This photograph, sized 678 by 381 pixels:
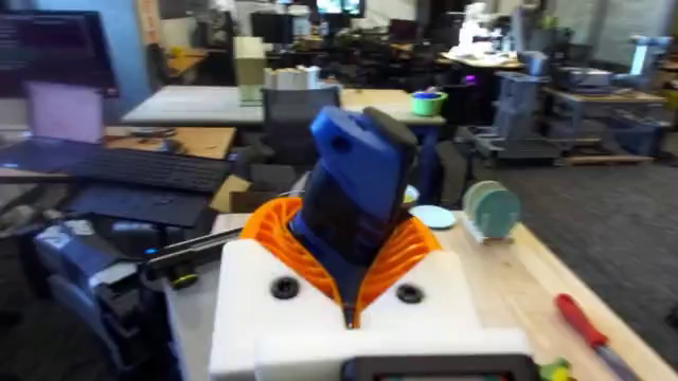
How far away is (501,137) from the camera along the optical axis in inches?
155.94

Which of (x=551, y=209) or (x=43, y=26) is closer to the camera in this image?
(x=43, y=26)

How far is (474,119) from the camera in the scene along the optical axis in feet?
14.280

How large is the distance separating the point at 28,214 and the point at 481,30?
453.7 centimetres

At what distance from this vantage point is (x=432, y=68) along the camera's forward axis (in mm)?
4598

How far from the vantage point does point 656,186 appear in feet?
11.590

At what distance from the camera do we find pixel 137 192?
106.3 centimetres

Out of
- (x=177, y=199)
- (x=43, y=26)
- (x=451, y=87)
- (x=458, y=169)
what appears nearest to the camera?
(x=177, y=199)

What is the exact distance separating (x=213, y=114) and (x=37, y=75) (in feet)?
2.700

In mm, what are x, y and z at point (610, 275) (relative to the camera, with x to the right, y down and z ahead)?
(1572, 540, 2281)

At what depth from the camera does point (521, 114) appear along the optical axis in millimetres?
3843

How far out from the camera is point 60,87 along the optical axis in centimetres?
158.4

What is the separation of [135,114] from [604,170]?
4.138 m

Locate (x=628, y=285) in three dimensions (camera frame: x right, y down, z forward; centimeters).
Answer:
(162.1, 57.6, 220.3)

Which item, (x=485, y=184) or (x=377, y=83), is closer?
(x=485, y=184)

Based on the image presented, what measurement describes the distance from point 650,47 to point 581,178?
68.64 inches

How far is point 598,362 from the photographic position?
598 millimetres

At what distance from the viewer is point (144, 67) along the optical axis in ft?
9.394

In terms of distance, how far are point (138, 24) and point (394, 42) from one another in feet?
10.229

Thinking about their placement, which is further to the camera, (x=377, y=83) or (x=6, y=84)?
(x=377, y=83)

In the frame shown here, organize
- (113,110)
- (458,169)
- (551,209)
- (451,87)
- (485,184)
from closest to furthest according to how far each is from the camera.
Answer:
1. (485,184)
2. (113,110)
3. (551,209)
4. (458,169)
5. (451,87)

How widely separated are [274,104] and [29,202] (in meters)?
1.925

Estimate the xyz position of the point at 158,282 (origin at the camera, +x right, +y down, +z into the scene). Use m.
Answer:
(-0.149, 0.079, 0.311)
